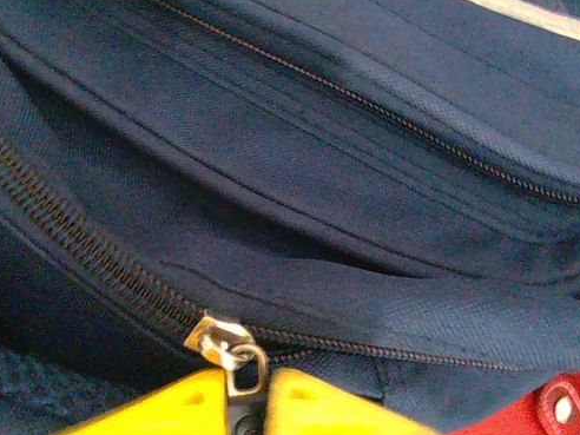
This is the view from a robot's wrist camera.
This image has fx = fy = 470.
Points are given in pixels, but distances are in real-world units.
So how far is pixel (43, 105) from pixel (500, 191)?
~118 millimetres
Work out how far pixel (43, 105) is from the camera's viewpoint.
It's about 110 millimetres away.
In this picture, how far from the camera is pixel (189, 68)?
115 millimetres, roughly.
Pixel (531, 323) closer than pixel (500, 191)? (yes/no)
Yes
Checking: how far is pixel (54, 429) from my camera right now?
Somewhere near 95 millimetres.
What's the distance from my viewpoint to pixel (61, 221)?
It's 90 millimetres away.
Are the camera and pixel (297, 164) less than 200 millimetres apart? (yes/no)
Yes
